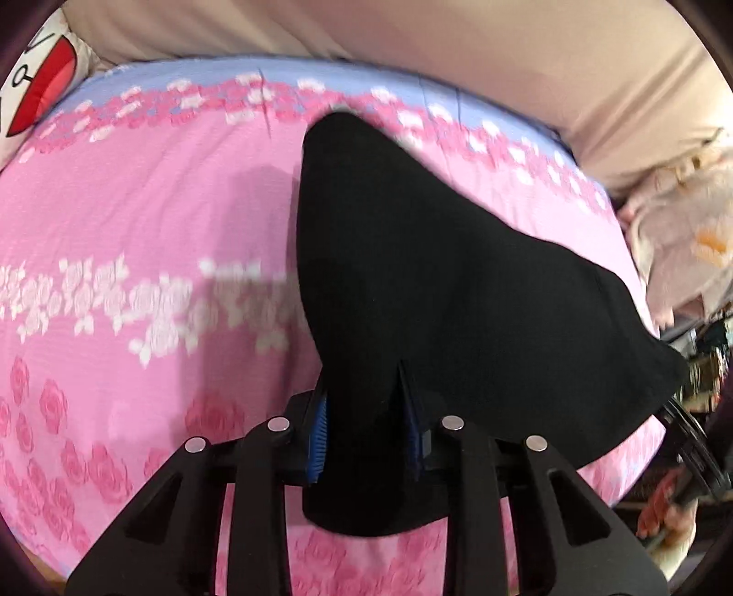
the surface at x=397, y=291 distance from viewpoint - 15.5 cm
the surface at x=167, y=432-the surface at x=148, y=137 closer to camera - the surface at x=167, y=432
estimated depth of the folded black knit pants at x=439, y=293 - 17.1 cm
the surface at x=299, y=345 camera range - 16.8 cm
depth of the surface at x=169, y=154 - 19.4 cm
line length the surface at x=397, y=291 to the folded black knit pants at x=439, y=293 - 3.2 cm
